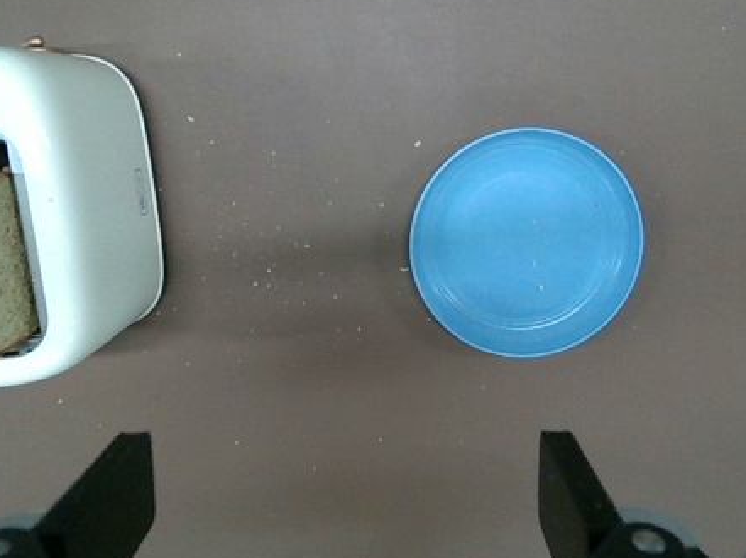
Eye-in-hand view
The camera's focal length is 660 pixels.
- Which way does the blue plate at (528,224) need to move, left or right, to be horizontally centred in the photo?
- left
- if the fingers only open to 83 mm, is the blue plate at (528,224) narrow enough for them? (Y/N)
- N
